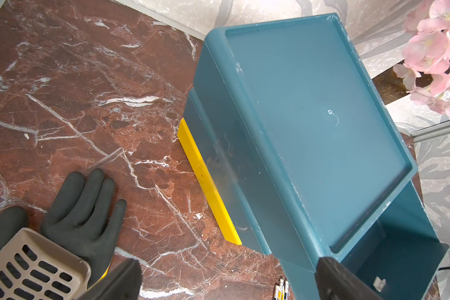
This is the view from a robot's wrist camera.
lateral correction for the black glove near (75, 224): left
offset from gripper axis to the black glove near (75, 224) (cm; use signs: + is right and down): -21, 9
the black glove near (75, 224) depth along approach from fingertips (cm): 12
